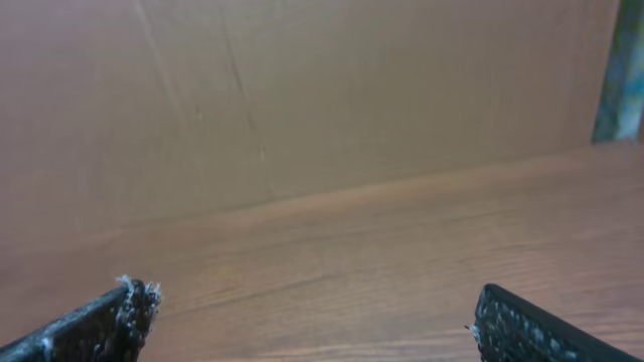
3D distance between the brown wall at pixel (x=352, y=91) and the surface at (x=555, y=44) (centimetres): 37.7
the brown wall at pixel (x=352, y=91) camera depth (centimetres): 63.6
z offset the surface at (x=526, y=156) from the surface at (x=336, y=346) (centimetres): 29.9
